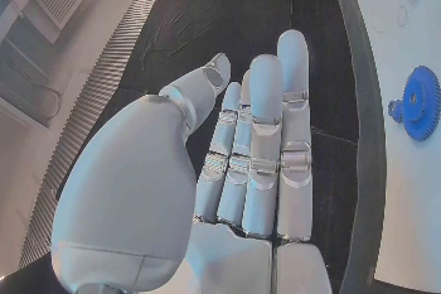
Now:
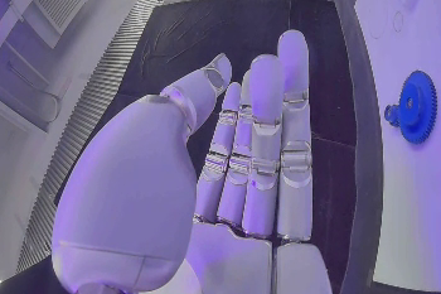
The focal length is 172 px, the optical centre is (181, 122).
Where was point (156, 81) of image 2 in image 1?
[157, 75]
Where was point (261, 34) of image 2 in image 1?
[263, 28]
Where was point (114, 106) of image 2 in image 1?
[115, 101]
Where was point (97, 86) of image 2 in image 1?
[98, 81]
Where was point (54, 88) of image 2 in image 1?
[55, 84]
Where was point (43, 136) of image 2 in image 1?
[44, 132]
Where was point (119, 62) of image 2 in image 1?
[119, 57]
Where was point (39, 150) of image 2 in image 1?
[41, 146]
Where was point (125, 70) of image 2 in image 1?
[126, 64]
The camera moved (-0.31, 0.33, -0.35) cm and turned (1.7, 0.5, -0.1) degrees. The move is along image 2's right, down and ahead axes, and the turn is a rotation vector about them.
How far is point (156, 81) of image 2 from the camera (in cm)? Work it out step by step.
In image 1: (157, 75)
Lens distortion: too large to triangulate
Depth ≈ 116.1 cm
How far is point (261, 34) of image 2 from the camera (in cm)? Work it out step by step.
In image 1: (263, 28)
Lens distortion: too large to triangulate
Depth ≈ 95.3 cm
